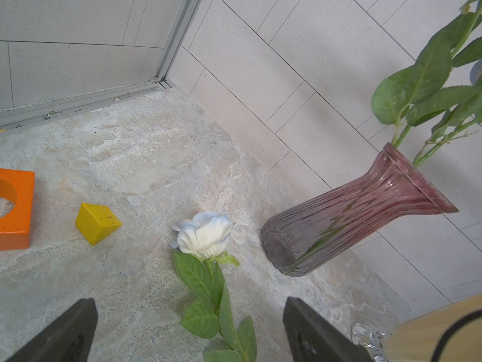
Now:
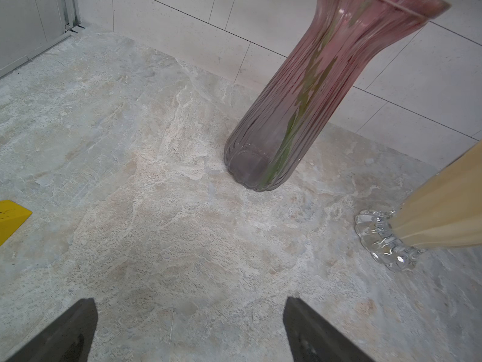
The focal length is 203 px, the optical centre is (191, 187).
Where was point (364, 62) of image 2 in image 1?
[394, 215]
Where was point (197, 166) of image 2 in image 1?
[240, 232]
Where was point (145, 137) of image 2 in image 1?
[205, 192]
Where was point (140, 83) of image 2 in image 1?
[205, 146]
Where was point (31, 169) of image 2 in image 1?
[125, 186]
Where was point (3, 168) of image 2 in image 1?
[105, 177]
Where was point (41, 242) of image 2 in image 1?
[125, 253]
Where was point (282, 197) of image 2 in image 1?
[299, 286]
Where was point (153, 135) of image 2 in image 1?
[211, 193]
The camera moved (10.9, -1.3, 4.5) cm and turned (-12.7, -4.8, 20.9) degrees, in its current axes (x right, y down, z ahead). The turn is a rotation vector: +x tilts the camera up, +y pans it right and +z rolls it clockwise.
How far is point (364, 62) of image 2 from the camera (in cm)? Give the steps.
In image 1: (394, 215)
Lens distortion: small, but non-square pixels can throw off triangulation
Estimated depth ≈ 18.0 cm
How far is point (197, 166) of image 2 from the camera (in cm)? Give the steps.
In image 1: (240, 232)
Lens distortion: small
Without the rotation = (240, 232) rotated by (12.7, 4.8, -20.9) degrees = (262, 164)
Disparity in x = 262 − 197 = 65 px
Pixels from centre = 262 − 191 = 71 px
Depth = (focal length × move right − pixels from centre × move ahead) / disparity = (203 × 10.9 − 71 × 4.5) / 65 = (2212.7 − 319.5) / 65 = 1893.2 / 65 = 29.1 cm
